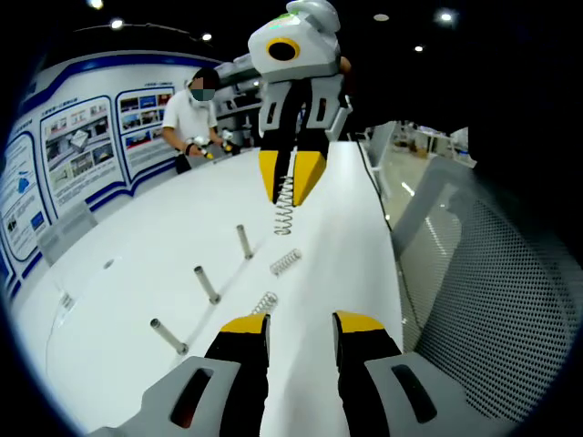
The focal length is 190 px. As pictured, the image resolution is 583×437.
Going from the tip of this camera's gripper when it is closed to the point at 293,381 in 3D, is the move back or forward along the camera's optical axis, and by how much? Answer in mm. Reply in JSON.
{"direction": "forward", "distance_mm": 19}

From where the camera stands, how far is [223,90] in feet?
8.007

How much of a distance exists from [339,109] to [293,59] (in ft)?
0.199

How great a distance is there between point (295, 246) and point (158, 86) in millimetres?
2739

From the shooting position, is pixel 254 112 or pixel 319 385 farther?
pixel 254 112

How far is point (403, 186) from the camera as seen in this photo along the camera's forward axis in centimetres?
254.6

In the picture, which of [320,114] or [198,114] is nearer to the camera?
[320,114]

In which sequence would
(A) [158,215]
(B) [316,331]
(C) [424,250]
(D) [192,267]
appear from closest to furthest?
(B) [316,331], (C) [424,250], (D) [192,267], (A) [158,215]

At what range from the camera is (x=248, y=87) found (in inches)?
106.62

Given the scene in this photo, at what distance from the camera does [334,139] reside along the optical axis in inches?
6.02

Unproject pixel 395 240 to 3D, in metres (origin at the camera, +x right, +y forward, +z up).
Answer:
(0.176, 0.315, -0.031)

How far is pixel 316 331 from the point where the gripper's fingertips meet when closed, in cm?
9.0

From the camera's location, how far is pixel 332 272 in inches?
10.21

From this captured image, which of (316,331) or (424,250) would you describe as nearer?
(316,331)

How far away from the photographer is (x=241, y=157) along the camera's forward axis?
1256 mm

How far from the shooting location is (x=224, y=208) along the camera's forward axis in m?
0.487

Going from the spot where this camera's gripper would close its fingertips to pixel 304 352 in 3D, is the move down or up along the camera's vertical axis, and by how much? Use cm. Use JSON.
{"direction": "down", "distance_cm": 7.0}

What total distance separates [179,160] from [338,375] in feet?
5.326

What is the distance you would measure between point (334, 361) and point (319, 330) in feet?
0.134

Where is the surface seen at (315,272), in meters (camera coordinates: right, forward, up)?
(0.025, 0.262, -0.068)

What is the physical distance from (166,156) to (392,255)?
2.614 metres

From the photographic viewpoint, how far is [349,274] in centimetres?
25.1

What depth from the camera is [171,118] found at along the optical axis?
97.4cm

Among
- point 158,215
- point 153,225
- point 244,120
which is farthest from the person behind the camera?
point 244,120

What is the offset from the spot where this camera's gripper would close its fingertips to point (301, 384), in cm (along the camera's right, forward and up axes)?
(0.1, 1.6, -8.9)

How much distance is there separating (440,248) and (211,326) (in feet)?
1.036

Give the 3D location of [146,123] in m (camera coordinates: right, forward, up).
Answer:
(-1.770, 1.510, 1.173)
